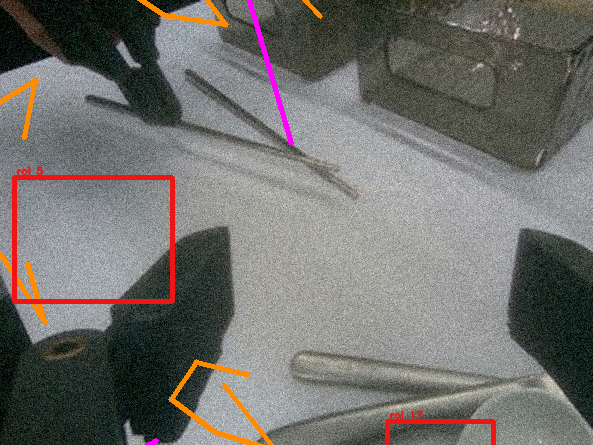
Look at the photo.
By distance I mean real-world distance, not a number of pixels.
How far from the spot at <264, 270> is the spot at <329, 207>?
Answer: 5.7 cm.
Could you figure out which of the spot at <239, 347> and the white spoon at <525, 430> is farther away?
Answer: The spot at <239, 347>.
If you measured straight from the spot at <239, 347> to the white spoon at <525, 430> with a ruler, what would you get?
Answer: 12.4 cm.
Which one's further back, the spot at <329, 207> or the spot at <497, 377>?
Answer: The spot at <329, 207>.
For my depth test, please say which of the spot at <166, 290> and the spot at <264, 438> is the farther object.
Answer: The spot at <264, 438>.
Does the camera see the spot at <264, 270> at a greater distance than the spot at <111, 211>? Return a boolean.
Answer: False
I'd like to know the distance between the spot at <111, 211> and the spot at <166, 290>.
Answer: 23.8 cm.
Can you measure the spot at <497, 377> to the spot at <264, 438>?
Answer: 9.8 cm.
